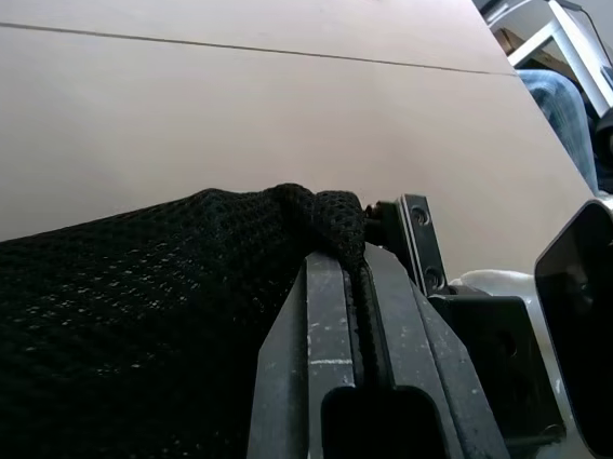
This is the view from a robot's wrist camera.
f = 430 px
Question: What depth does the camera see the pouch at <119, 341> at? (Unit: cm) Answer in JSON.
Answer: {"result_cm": 8.0}

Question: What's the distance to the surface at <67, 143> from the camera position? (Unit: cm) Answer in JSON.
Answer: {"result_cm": 16.9}

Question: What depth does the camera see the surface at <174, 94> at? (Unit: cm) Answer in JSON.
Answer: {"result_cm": 21.2}

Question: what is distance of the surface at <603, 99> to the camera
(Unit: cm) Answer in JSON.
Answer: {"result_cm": 116.4}

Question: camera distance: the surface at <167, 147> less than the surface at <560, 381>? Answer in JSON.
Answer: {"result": false}

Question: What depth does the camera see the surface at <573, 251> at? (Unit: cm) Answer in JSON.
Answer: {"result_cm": 11.2}

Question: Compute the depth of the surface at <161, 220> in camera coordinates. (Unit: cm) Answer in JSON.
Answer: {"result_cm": 9.7}

